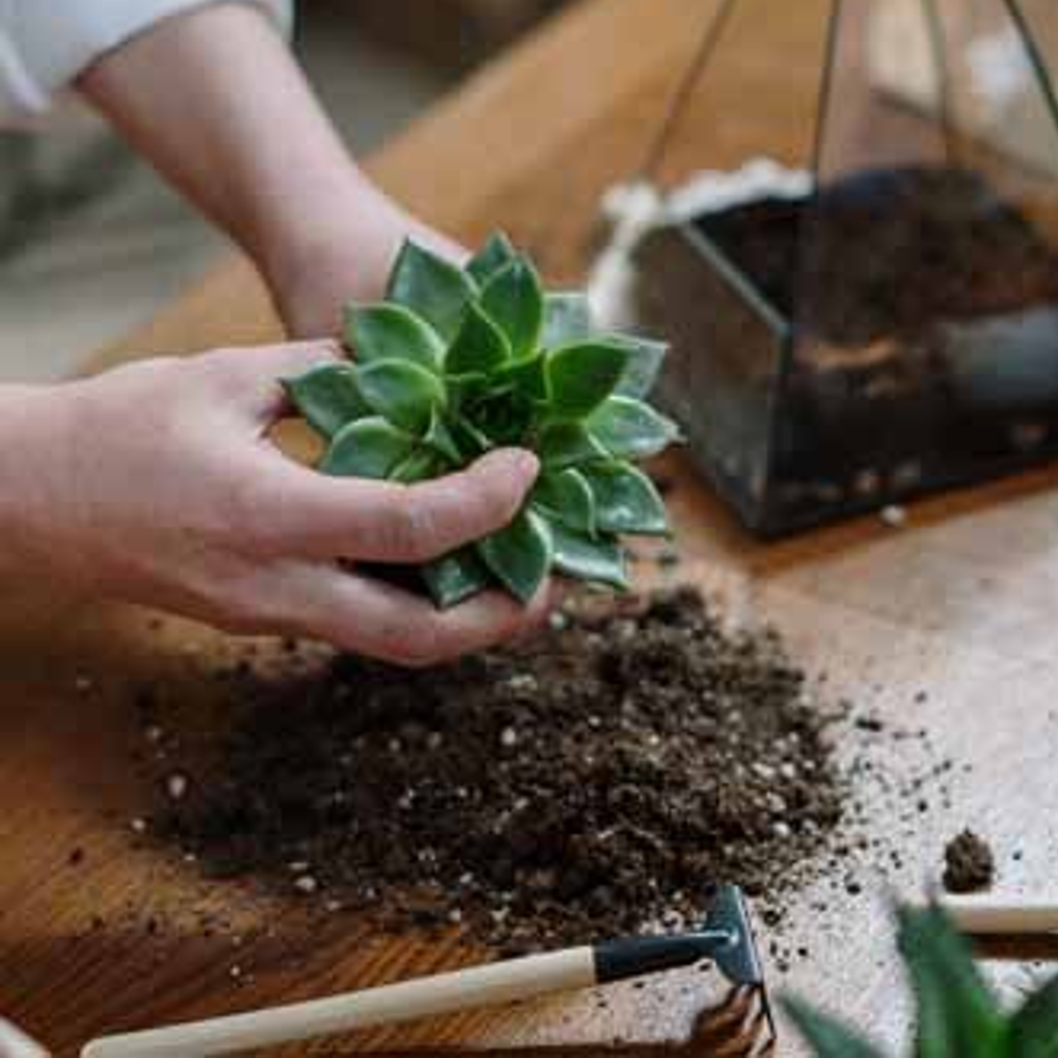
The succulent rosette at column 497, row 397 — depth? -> Around 789mm.
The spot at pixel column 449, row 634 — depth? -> Around 778mm.
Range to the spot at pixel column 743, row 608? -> Around 880mm.
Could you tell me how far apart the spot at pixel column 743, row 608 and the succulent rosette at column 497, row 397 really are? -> Around 121mm.
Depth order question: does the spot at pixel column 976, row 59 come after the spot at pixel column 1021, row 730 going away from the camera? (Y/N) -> Y.
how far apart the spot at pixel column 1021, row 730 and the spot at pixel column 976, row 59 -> Around 268mm.
